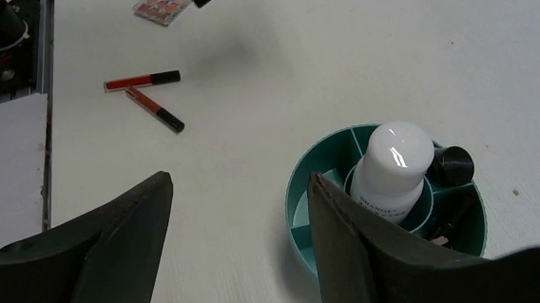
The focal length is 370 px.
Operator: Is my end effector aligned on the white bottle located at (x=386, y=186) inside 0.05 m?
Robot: no
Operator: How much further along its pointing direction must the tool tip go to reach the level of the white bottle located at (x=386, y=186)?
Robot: 0.037 m
